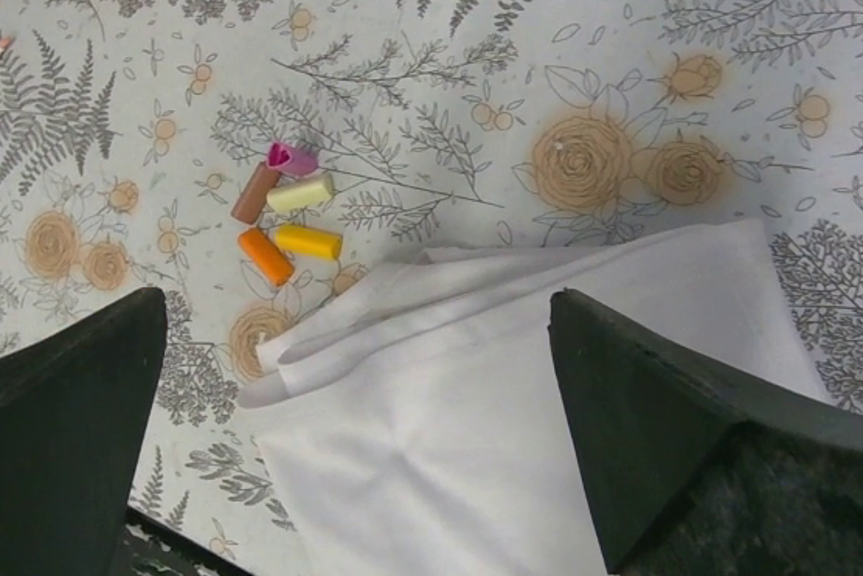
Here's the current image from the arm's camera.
> Measured horizontally, which side edge of the photo is a longer distance from the brownish cap at (250,204): right or left?
Right.
> Scanning the gripper left-to-right across the camera view, does it line up with the brownish cap at (250,204) after or before crossing where it is now?
Before.
